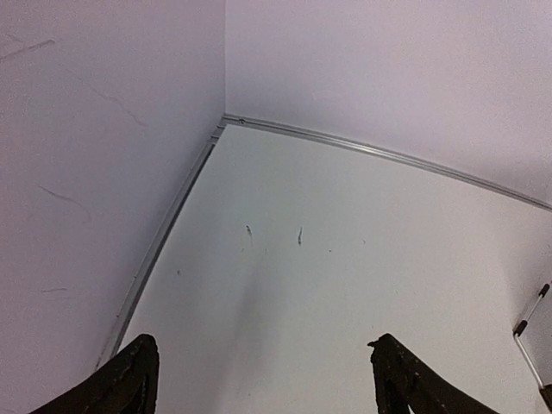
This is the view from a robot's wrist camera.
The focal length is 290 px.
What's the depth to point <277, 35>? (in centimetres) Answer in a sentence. It's 40.5 cm away.
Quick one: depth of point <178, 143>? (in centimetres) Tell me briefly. 36.6 cm or so.
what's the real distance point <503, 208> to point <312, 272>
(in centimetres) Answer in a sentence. My estimate is 39.7 cm.
